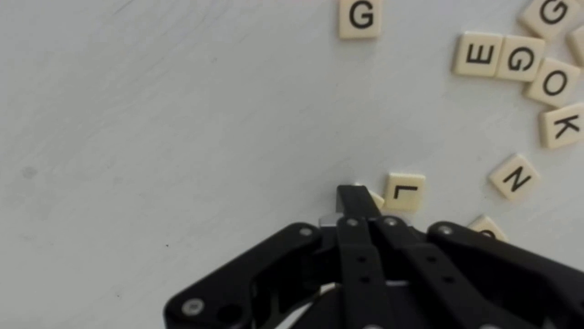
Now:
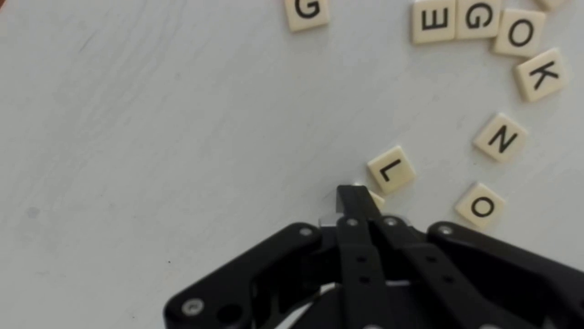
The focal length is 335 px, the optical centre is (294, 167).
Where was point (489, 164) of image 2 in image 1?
[499, 200]
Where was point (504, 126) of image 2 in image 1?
[521, 167]
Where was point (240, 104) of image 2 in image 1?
[272, 100]
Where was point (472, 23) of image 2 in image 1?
[513, 65]
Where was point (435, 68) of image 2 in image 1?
[469, 101]
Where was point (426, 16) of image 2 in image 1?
[472, 50]
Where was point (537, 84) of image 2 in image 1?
[558, 134]
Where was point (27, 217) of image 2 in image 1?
[22, 177]
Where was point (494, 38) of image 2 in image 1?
[530, 83]
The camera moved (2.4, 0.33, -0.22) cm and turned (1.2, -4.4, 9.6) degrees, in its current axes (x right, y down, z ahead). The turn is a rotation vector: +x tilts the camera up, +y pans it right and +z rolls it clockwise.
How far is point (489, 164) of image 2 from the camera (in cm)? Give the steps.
Same point in image 1: (499, 200)
Lens distortion: small
Without the rotation = (499, 200) rotated by (-1.2, 4.4, -9.6) degrees = (540, 170)
Shift in x = 540 − 489 = 51 px
Pixels from centre = 540 − 294 = 246 px
Depth = (focal length × move right − pixels from centre × move ahead) / shift = (335 × 2.4 − 246 × (-0.22)) / 51 = (804 − (-54.12)) / 51 = 858.12 / 51 = 16.8 cm
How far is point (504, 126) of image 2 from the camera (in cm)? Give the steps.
Same point in image 1: (521, 167)
Lens distortion: small
Without the rotation = (521, 167) rotated by (-1.2, 4.4, -9.6) degrees = (557, 132)
Shift in x = 557 − 504 = 53 px
Pixels from centre = 557 − 294 = 263 px
Depth = (focal length × move right − pixels from centre × move ahead) / shift = (335 × 2.4 − 263 × (-0.22)) / 53 = (804 − (-57.86)) / 53 = 861.86 / 53 = 16.3 cm
